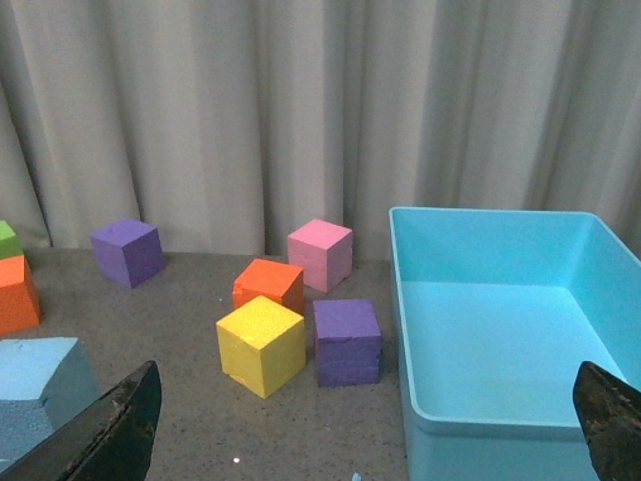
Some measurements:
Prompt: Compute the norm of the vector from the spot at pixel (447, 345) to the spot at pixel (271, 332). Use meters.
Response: 0.197 meters

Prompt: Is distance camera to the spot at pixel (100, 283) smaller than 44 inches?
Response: Yes

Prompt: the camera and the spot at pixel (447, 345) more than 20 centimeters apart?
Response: Yes

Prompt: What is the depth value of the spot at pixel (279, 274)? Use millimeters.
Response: 540 millimeters

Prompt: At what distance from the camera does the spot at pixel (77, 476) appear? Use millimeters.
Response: 70 millimeters

